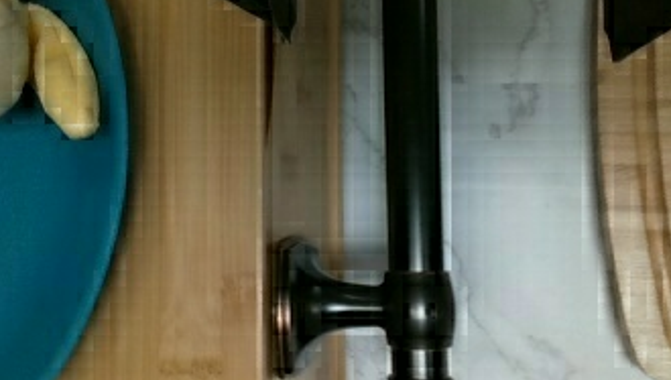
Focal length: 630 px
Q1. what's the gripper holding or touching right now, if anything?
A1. it doesn't look like it's holding anything.

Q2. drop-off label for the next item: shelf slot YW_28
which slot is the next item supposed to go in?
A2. shelf slot YW_28

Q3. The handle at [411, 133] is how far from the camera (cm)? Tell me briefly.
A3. The camera is 24.1 centimetres from the handle at [411, 133].

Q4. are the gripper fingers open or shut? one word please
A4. open

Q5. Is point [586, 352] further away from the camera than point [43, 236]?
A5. yes

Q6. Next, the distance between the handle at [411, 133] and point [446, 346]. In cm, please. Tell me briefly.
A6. Around 8.1 centimetres, point to point.

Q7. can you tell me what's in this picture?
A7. a black metal bar handle fixed to the side of a light wooden board, over a white marble-look surface, with part of a blue plate holding pale yellow pieces on the left and another wooden board on the right.

